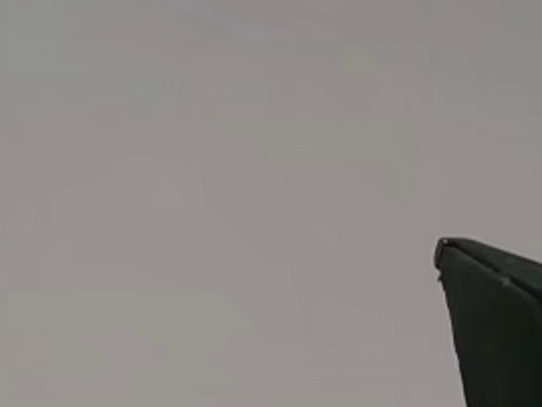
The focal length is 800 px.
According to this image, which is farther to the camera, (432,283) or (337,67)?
(337,67)

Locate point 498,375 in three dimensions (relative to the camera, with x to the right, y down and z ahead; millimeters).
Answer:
(28, 22, 106)

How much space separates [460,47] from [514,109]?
5.9cm

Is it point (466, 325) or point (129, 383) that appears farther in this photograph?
point (129, 383)

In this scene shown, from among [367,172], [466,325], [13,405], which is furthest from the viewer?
[367,172]

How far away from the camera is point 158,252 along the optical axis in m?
0.261

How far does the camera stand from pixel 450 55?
1.262 ft

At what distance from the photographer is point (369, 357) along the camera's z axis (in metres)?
0.231

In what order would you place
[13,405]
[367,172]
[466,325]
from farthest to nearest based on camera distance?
[367,172], [13,405], [466,325]

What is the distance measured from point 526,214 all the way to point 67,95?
0.616 feet

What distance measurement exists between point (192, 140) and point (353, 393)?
13.2 centimetres

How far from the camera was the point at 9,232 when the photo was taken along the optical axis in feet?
0.867

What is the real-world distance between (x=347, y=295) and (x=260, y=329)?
31 millimetres

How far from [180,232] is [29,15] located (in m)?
0.192

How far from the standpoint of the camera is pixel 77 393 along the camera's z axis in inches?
8.41

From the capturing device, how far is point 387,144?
321 millimetres

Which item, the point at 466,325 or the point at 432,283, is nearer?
the point at 466,325

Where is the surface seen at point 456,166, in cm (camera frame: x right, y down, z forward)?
(6.7, -1.4, 30.9)

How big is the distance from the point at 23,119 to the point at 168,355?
0.142 meters

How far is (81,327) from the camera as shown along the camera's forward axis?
0.764 feet

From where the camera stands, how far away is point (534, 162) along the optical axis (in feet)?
1.027

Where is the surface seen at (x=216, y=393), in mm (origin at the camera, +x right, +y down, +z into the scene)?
(-15, 52, 218)

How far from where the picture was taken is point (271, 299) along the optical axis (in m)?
0.247
